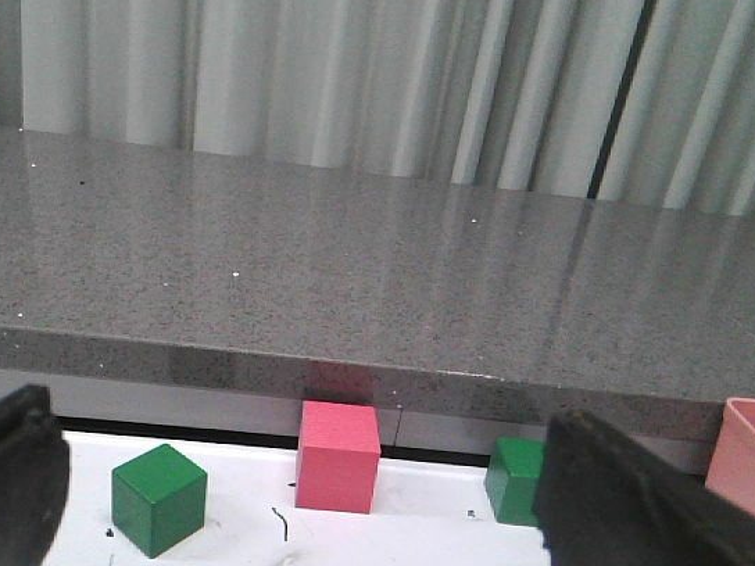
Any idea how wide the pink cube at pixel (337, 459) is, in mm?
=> 59
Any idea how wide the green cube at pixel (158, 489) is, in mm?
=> 73
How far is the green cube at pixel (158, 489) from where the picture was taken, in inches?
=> 18.2
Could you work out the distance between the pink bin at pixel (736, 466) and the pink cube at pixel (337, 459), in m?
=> 0.316
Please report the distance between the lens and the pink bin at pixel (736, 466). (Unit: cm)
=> 54.0
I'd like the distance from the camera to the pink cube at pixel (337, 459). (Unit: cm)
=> 50.9
